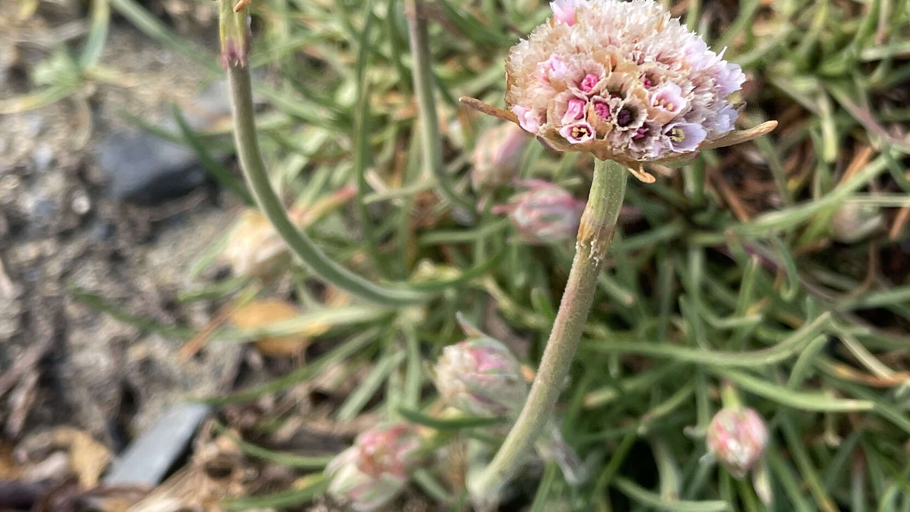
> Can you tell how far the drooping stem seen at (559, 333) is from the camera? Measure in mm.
99
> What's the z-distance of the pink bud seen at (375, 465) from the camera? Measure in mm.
140
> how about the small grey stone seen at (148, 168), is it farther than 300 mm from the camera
no
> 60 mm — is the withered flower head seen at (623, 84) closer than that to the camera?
no
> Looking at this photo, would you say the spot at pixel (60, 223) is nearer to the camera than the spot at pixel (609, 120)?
no
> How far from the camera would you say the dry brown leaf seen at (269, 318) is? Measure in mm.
182
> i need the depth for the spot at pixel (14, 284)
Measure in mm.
188
